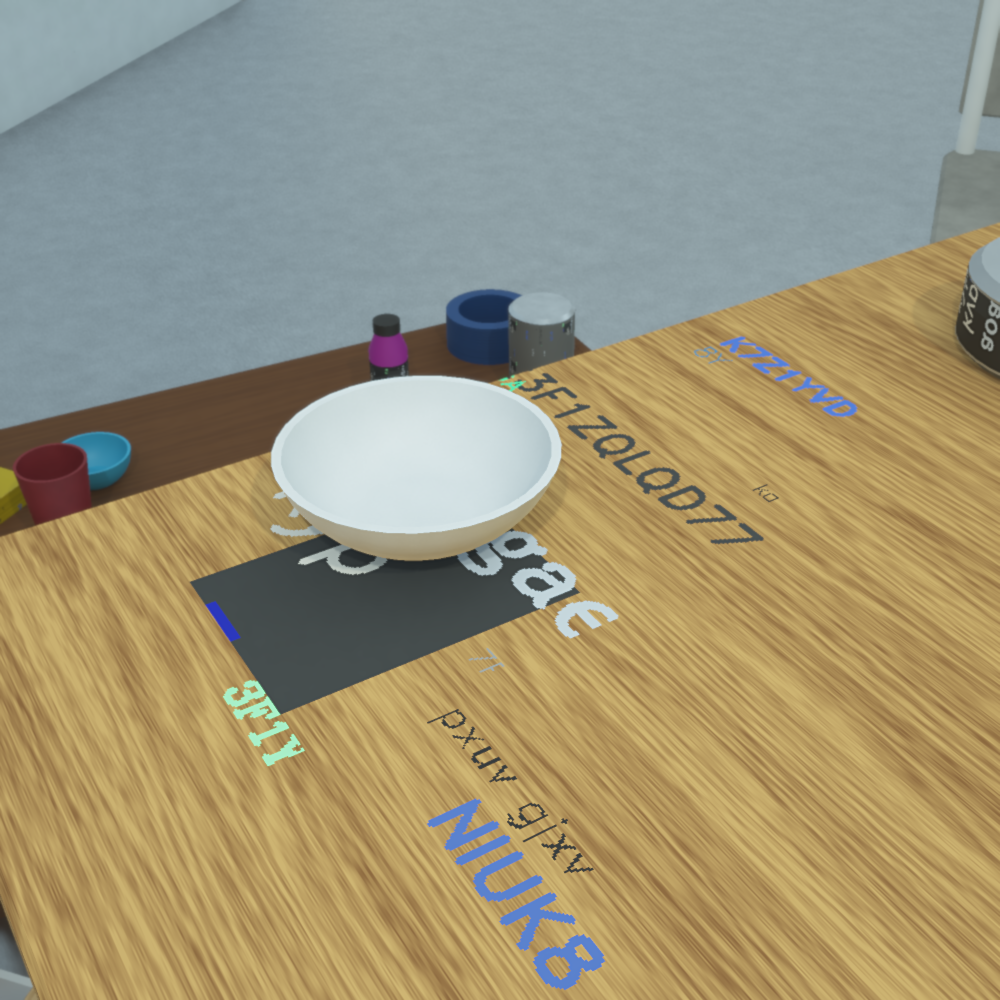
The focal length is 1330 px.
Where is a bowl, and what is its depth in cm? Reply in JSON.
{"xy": [416, 464], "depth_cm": 44.9}
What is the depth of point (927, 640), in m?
0.380
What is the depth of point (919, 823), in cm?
32.5
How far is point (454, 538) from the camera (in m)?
0.385
